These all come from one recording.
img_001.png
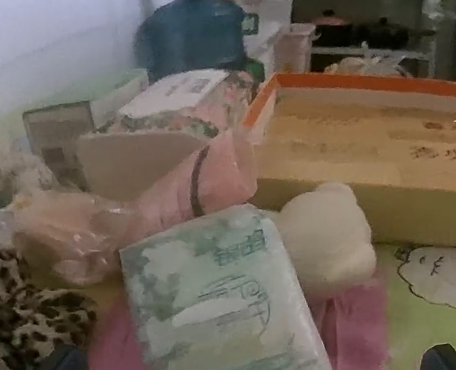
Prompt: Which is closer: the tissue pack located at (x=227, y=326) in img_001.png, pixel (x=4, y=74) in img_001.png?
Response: The tissue pack located at (x=227, y=326) in img_001.png.

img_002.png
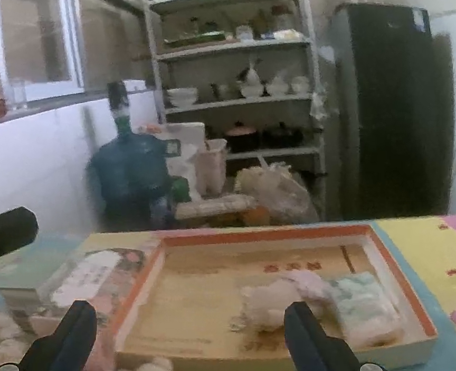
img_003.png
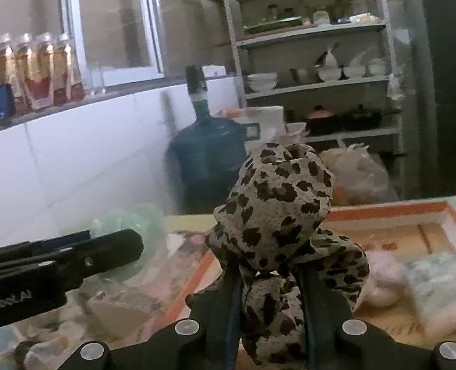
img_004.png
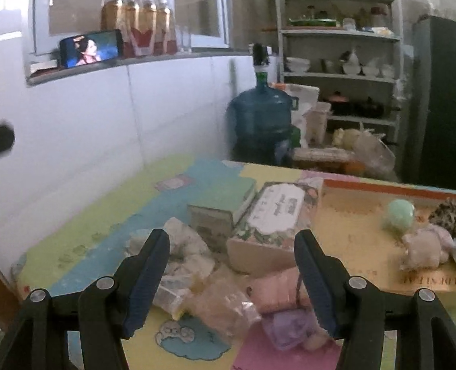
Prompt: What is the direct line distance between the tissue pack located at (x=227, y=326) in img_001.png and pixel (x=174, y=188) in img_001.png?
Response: 7.8 centimetres.

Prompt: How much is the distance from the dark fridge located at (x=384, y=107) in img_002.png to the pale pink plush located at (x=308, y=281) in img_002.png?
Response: 175.1 centimetres.

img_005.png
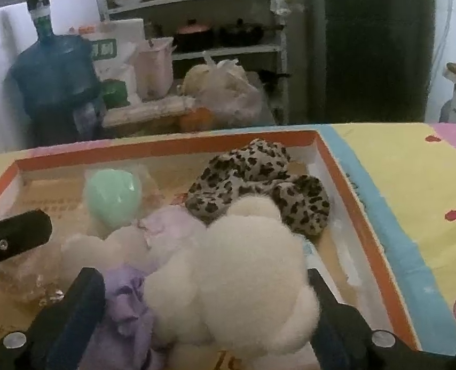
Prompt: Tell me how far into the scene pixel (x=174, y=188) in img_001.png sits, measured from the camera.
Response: 17.8 centimetres.

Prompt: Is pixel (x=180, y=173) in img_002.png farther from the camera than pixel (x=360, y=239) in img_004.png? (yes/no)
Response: Yes.

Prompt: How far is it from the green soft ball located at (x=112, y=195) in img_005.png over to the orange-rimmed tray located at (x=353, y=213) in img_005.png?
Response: 15.9 centimetres.

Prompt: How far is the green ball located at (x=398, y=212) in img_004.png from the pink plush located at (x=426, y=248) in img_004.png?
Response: 8.7 centimetres.

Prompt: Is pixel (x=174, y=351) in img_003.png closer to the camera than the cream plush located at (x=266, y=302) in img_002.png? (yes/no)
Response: Yes.

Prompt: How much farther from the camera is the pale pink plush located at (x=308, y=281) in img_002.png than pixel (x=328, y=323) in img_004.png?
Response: 24.6 centimetres.

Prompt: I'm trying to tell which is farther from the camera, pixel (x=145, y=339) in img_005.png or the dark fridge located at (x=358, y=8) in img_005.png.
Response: The dark fridge located at (x=358, y=8) in img_005.png.

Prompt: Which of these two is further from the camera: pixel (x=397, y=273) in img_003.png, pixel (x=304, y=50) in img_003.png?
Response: Pixel (x=304, y=50) in img_003.png.

